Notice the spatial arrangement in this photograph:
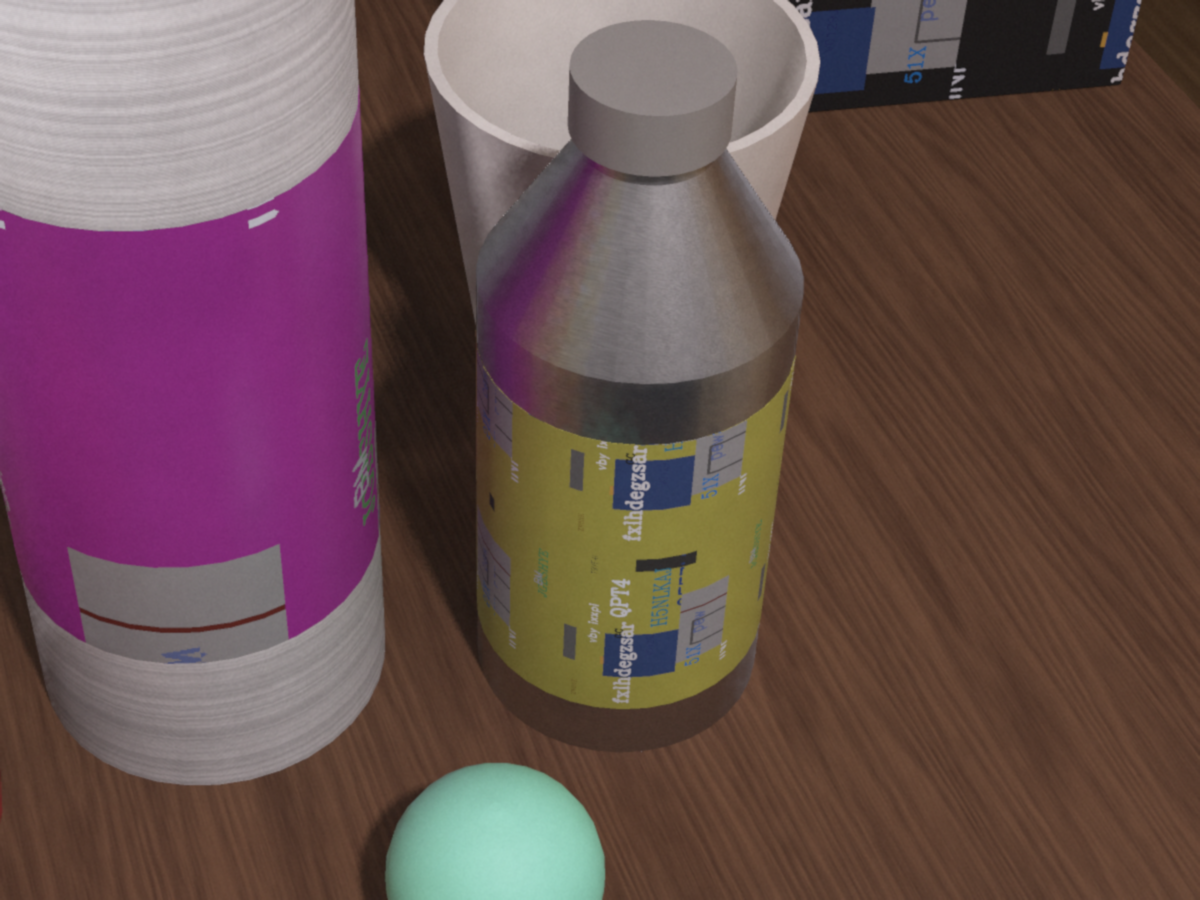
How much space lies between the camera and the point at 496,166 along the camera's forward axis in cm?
47.7

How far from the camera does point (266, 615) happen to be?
0.431 m

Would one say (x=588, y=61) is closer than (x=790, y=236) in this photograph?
Yes

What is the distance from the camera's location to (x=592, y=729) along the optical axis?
18.40 inches

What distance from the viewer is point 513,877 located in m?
0.402

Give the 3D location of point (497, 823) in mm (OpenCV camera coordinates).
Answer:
(-19, 70, 406)

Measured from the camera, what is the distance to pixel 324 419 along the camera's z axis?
0.409 meters

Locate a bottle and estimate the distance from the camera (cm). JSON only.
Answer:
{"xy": [631, 405], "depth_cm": 40.0}

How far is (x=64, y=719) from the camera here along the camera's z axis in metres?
0.468

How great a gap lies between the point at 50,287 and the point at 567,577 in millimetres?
123

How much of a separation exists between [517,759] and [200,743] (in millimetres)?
68

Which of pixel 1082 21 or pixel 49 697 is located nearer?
pixel 49 697

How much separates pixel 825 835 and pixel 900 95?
0.887ft

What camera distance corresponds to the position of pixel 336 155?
0.376m

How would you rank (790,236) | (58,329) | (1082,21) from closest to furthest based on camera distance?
(58,329) → (790,236) → (1082,21)

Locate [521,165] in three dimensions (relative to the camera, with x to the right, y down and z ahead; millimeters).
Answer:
(-17, -62, 471)

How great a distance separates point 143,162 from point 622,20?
0.213 meters

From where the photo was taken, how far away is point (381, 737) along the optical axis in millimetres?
473
